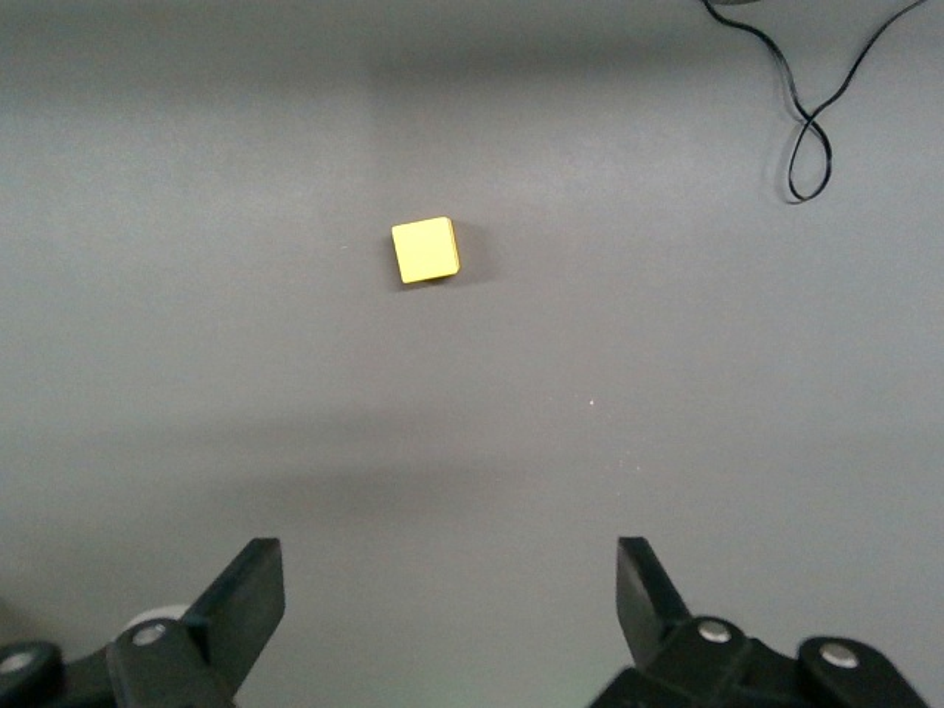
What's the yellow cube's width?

about 0.050 m

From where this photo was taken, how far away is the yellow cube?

about 0.500 m

